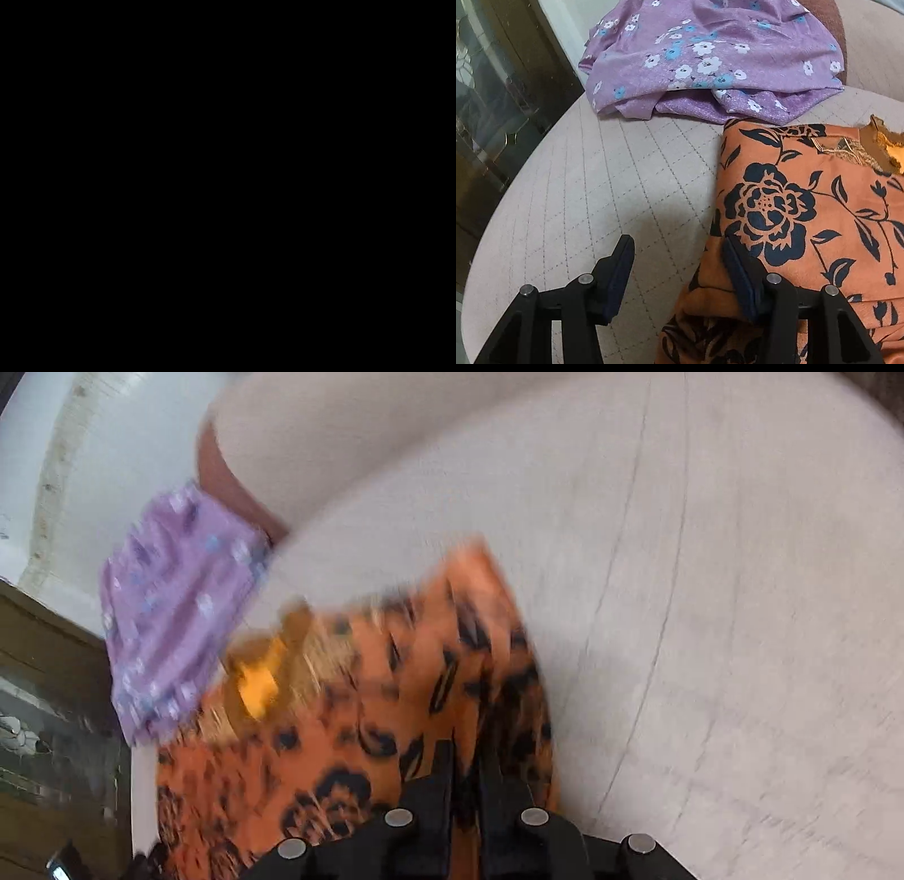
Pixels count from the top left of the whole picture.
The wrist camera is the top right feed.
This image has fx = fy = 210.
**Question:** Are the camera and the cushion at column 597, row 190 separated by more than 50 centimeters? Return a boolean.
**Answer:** false

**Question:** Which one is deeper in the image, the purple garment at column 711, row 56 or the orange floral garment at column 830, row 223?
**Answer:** Probably the purple garment.

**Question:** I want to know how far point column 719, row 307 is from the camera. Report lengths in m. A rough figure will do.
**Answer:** Point column 719, row 307 sits about 0.09 meters away.

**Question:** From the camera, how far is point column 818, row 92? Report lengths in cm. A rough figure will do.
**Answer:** It's roughly 24 centimeters from the lens.

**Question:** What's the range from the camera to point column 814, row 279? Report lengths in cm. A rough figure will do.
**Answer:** 10 centimeters from the camera.

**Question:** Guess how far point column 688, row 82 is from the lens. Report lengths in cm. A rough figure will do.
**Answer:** I'd say 22 centimeters.

